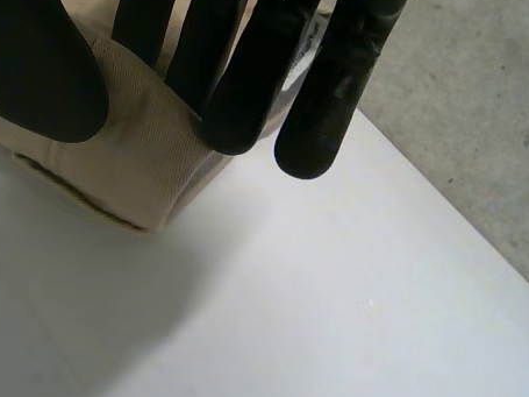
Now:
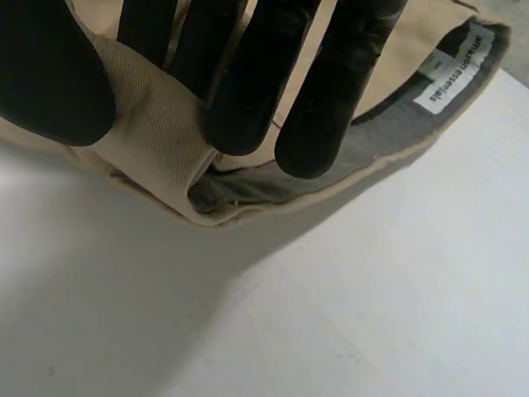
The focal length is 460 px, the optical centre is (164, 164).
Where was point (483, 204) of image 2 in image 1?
[305, 222]
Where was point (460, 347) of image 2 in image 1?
[231, 375]
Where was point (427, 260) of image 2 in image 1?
[218, 270]
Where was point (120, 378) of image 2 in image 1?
out of view
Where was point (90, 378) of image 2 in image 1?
out of view
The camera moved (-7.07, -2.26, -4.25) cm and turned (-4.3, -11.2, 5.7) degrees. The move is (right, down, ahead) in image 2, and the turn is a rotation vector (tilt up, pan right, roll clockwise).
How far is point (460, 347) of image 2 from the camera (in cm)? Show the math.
Match in image 1: (231, 375)
Lens distortion: small
Without the rotation = (231, 375) rotated by (4.3, 11.2, -5.7) degrees = (343, 332)
Shift in x = 343 − 460 = -117 px
Pixels from centre = 343 − 164 = 179 px
Depth = (focal length × move right − pixels from centre × move ahead) / shift = (460 × (-7.07) − 179 × (-4.25)) / (-117) = (-3252.2 − (-760.75)) / (-117) = -2491.45 / (-117) = 21.3 cm
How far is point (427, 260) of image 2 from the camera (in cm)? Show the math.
Match in image 1: (218, 270)
Lens distortion: small
Without the rotation = (218, 270) rotated by (4.3, 11.2, -5.7) degrees = (320, 227)
Shift in x = 320 − 427 = -107 px
Pixels from centre = 320 − 164 = 156 px
Depth = (focal length × move right − pixels from centre × move ahead) / shift = (460 × (-7.07) − 156 × (-4.25)) / (-107) = (-3252.2 − (-663)) / (-107) = -2589.2 / (-107) = 24.2 cm
